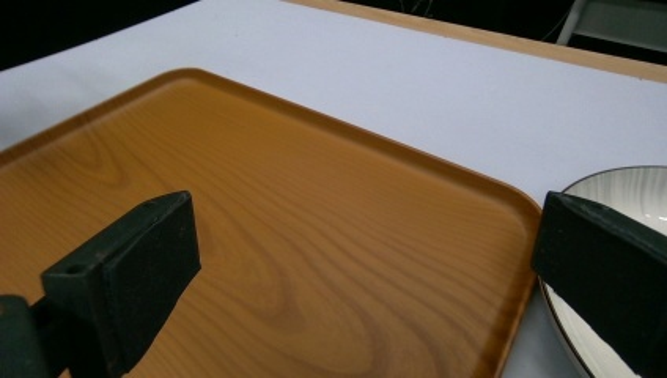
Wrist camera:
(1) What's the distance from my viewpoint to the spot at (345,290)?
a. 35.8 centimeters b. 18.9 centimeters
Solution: b
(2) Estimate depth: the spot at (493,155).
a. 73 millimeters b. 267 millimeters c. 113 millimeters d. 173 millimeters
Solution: b
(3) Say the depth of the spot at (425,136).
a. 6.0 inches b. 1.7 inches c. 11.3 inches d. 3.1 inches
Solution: c
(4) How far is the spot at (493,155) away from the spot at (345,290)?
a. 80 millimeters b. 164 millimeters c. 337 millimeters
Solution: b
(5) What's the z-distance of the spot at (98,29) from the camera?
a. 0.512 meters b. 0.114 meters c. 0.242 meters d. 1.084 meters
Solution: a
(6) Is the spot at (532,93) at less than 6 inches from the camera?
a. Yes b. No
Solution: b
